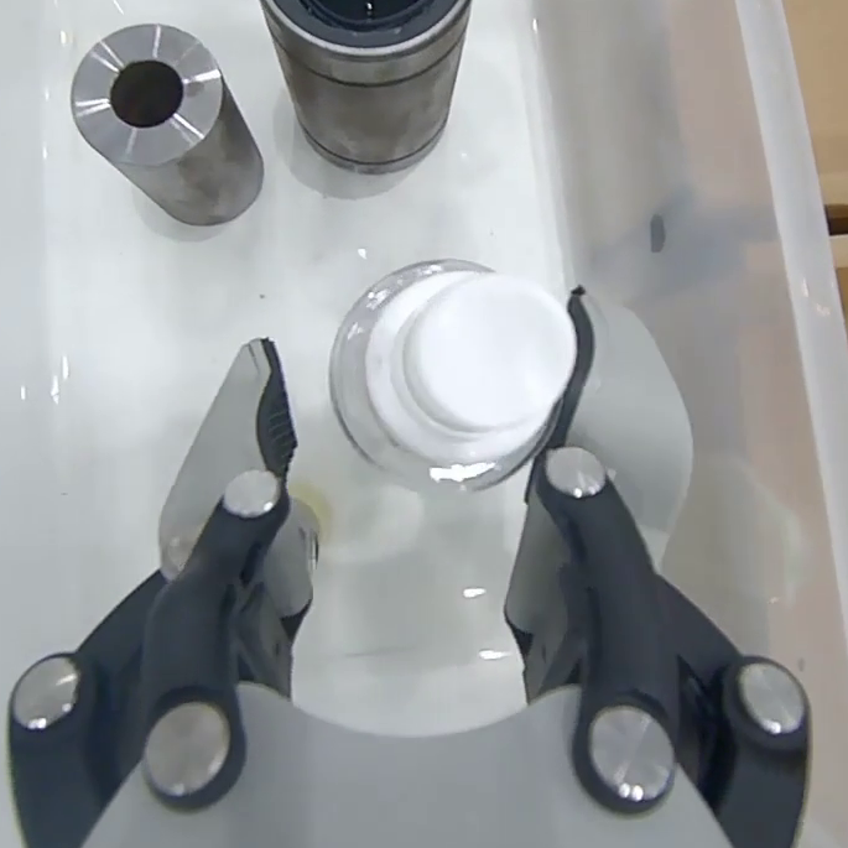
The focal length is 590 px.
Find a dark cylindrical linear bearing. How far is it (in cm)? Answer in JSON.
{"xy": [364, 46], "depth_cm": 13.1}
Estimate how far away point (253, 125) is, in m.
0.200
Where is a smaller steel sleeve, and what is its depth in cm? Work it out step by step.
Position in the image: (167, 130)
Endpoints: (94, 46), (256, 197)
Apparent size = √((256 - 94)² + (197 - 46)²) = 221 px
Actual size ≈ 5.9 cm
Distance = focal length × actual size / apparent size = 590 × 5.9 / 221 = 15.8 cm
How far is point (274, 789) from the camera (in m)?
0.055
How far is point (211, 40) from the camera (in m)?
0.202
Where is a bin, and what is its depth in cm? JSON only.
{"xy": [779, 119], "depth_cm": 10.6}
